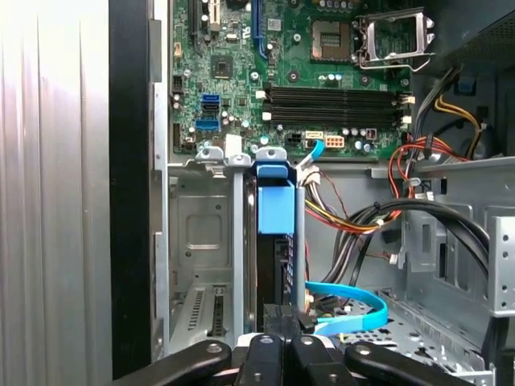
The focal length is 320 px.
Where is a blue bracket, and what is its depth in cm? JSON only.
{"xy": [276, 200], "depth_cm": 18.0}
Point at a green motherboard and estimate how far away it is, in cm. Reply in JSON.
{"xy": [253, 58], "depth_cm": 32.0}
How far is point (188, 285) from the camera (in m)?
0.331
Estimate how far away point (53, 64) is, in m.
0.315
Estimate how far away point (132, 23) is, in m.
0.153
